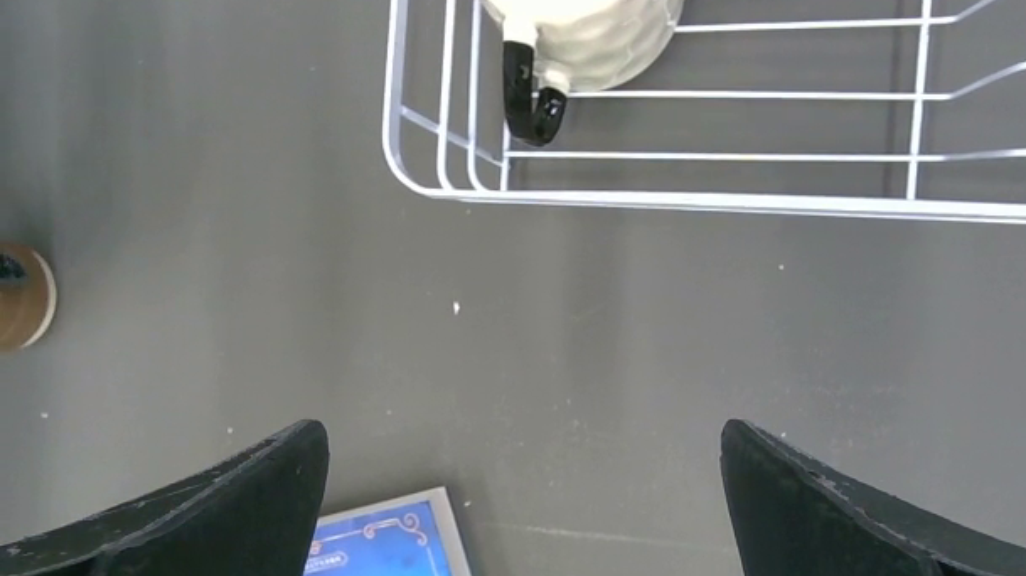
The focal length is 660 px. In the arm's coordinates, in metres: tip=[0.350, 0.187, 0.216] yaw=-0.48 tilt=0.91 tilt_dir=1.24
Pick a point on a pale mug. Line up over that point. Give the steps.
Pale mug: pixel (571, 2)
Where the gripper would land: (601, 390)
Offset right in the image ≈ -0.001 m
Offset up in the image ≈ 0.147 m
Image right, in the arm's axes = (cos(yaw), sin(yaw)) = (cos(-0.48), sin(-0.48)) = (0.887, -0.462)
Image up, in the arm's axes = (-sin(yaw), cos(yaw)) = (0.462, 0.887)
Move = offset right × image right + offset up × image up = -0.001 × (0.887, -0.462) + 0.147 × (0.462, 0.887) = (0.067, 0.131) m
Goal = tip + move = (0.350, 0.187) + (0.067, 0.131) = (0.417, 0.318) m
Length of the move = √(0.067² + 0.131²) = 0.147 m
Lined up before the move (within 0.02 m)? 0.147 ≥ 0.02, so no
